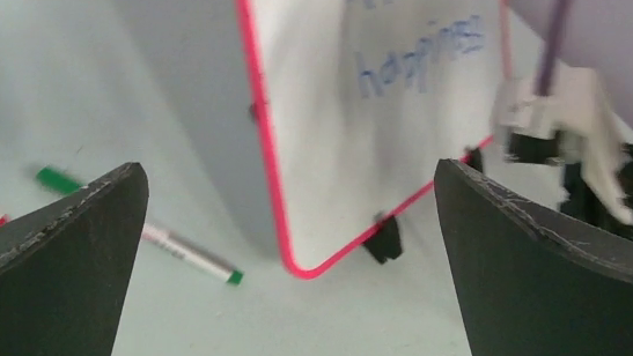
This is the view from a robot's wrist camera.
[INFO] fingertip-to-marker at (54, 180) lateral offset (mm; positive means right): -148
[INFO] the marker at (54, 180) depth from viewpoint (mm): 308
